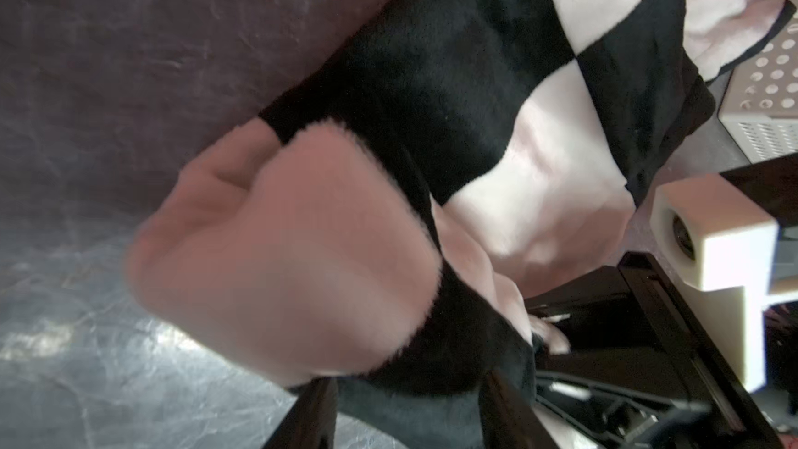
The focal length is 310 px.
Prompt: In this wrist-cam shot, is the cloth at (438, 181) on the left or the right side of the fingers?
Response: right

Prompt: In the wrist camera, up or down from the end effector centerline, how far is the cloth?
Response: 28 mm up

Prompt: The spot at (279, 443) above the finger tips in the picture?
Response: no

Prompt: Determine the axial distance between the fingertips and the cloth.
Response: 86 mm

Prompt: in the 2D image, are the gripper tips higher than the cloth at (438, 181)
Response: no

